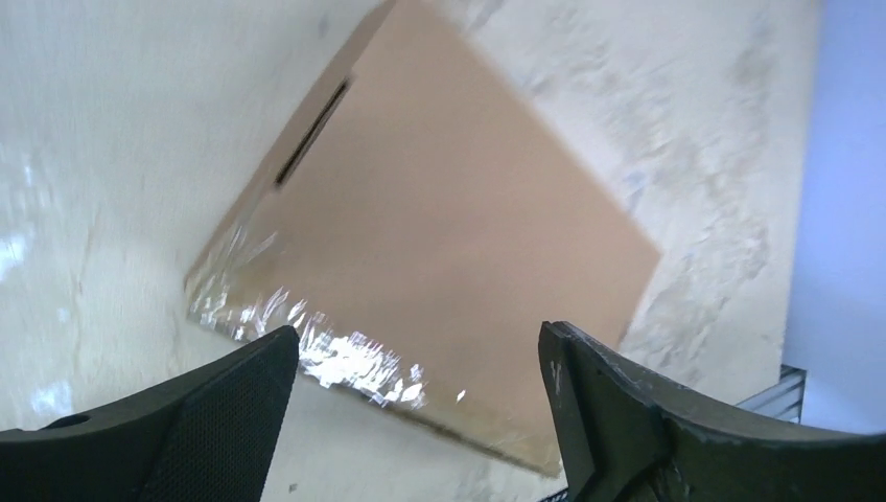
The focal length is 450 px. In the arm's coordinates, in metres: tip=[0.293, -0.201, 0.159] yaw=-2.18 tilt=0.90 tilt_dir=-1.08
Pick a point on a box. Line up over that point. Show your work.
Box: pixel (439, 230)
Spot straight below the gripper: (350, 295)
Error right in the image ≈ 0.048 m
Error up in the image ≈ 0.031 m
Image right, in the arm's axes = (cos(yaw), sin(yaw)) = (cos(-2.18), sin(-2.18)) = (-0.572, -0.820)
Image up, in the arm's axes = (-sin(yaw), cos(yaw)) = (0.820, -0.572)
Move = error right · image right + error up · image up = 0.048 · (-0.572, -0.820) + 0.031 · (0.820, -0.572) = (-0.002, -0.057) m
Goal = tip + move = (0.293, -0.201) + (-0.002, -0.057) = (0.291, -0.258) m
Distance to move = √((-0.002)² + (-0.057)²) = 0.057 m
Lined up before moving (within 0.02 m)? 0.057 ≥ 0.02, so no
